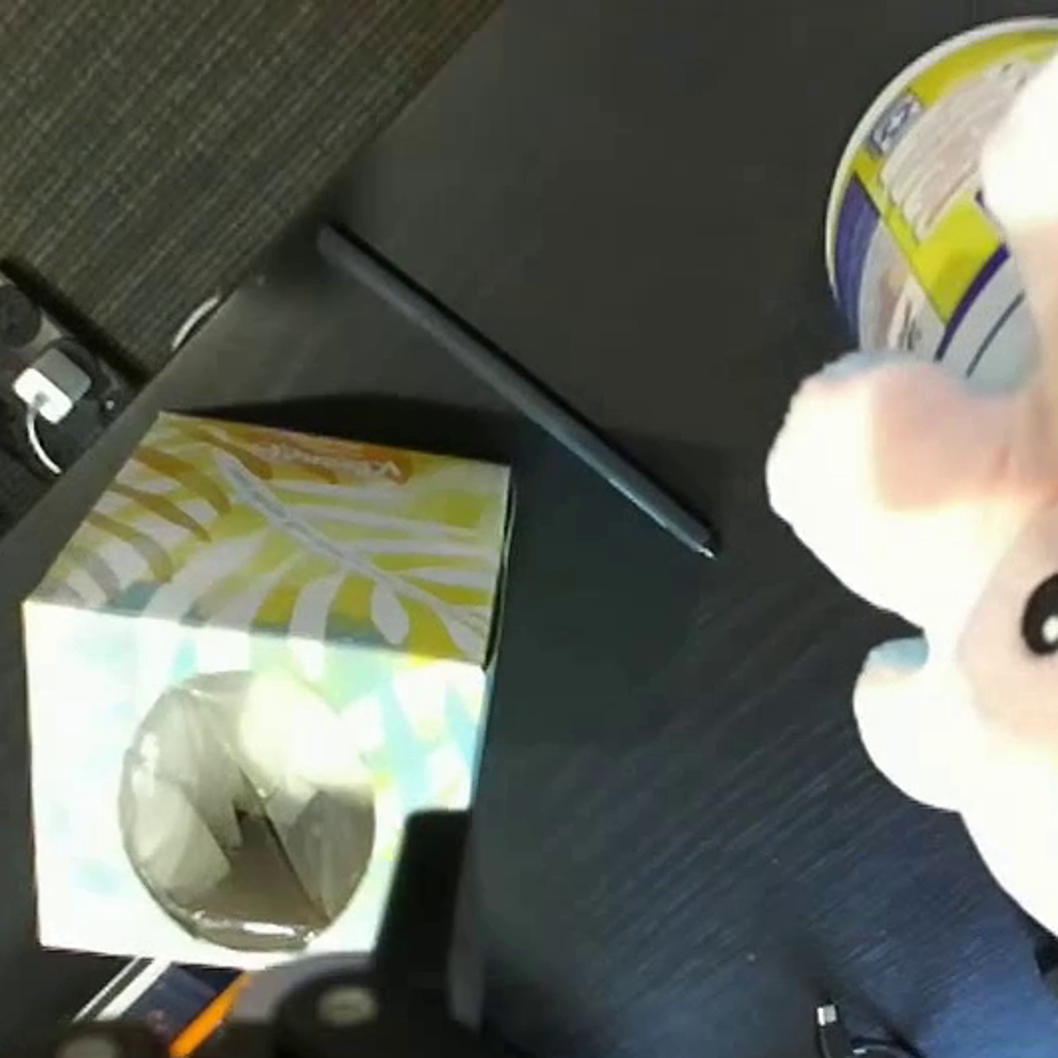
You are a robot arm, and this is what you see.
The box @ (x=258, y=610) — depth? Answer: 36.8 cm
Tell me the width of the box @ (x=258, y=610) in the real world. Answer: 11.3 cm
